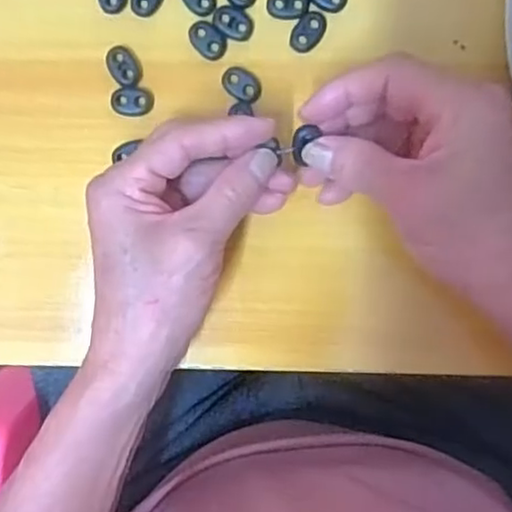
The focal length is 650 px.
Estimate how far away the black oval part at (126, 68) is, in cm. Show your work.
Endpoints: (123, 45), (123, 87)
Physical span ≈ 2.2 cm
Span in pixels = 87 - 45 = 42 px
Distance = focal length * physical span / span in pixels = 650 * 2.2 / 42 = 34.0 cm
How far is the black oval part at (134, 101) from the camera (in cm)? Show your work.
Endpoints: (110, 101), (154, 101)
Physical span ≈ 2.4 cm
Span in pixels = 154 - 110 = 44 px
Distance = focal length * physical span / span in pixels = 650 * 2.4 / 44 = 35.5 cm
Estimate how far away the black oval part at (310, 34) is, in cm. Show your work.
Endpoints: (320, 12), (295, 51)
Physical span ≈ 2.5 cm
Span in pixels = sqrt((320 - 295)^2 + (51 - 12)^2) = 46 px
Distance = focal length * physical span / span in pixels = 650 * 2.5 / 46 = 35.3 cm
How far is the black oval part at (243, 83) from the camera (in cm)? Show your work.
Endpoints: (221, 84), (260, 84)
Physical span ≈ 2.1 cm
Span in pixels = 260 - 221 = 39 px
Distance = focal length * physical span / span in pixels = 650 * 2.1 / 39 = 35.0 cm
